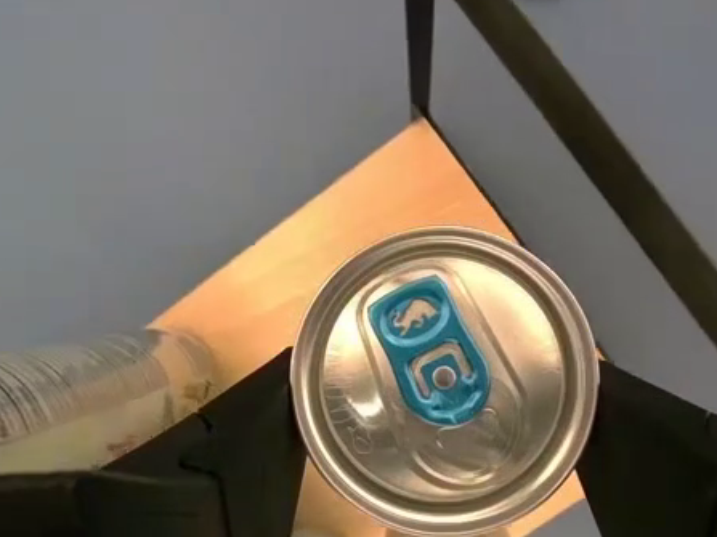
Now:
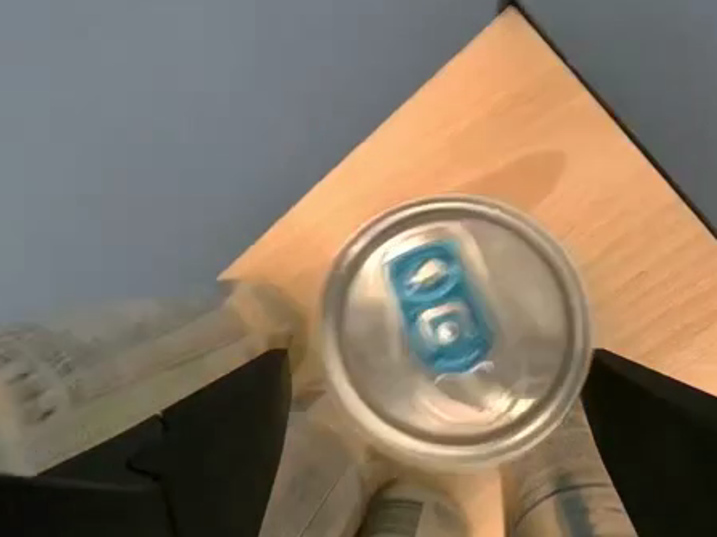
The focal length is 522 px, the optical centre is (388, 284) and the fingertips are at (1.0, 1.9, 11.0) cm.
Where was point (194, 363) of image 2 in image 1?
[115, 409]
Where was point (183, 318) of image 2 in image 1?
[110, 365]
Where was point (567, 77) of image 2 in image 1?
[463, 180]
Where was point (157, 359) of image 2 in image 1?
[81, 405]
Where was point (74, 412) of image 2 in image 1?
out of view
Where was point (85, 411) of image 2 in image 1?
[8, 450]
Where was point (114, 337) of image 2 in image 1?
[44, 382]
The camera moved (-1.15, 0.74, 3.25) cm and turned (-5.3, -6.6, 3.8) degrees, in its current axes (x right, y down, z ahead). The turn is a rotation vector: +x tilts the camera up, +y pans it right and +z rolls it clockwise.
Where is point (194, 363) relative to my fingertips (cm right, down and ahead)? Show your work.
Match in image 1: (115, 409)
Lens distortion: small
Corrected for the turn = (115, 409) rotated by (5.3, 6.6, -3.8) degrees = (198, 369)
Parallax in y = 369 - 363 = 6 px, too small to triangulate
Estimated depth ~ 16.8 cm
Right of the camera = (x - centre x) * depth / focal length = (194 - 388) * 16.8 / 522 = -6.2 cm
Down from the camera = (y - centre y) * depth / focal length = (363 - 284) * 16.8 / 522 = 2.5 cm
From the fingertips = (right, down, depth) - fingertips = (-6.2, 2.5, 16.8) - (1.0, 1.9, 11.0) = (-7.2, 0.6, 5.8) cm
If I closed now, would that point be between the fingertips? no
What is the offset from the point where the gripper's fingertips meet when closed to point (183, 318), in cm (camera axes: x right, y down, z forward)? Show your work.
Match in image 1: (110, 365)
Lens distortion: small, but there's too little parallax to triangulate reliably
Estimated depth ~ 17.4 cm
Right of the camera = (x - centre x) * depth / focal length = (183 - 388) * 17.4 / 522 = -6.8 cm
Down from the camera = (y - centre y) * depth / focal length = (318 - 284) * 17.4 / 522 = 1.1 cm
From the fingertips = (right, down, depth) - fingertips = (-6.8, 1.1, 17.4) - (1.0, 1.9, 11.0) = (-7.8, -0.8, 6.4) cm
If I closed now, would that point be between the fingertips? no
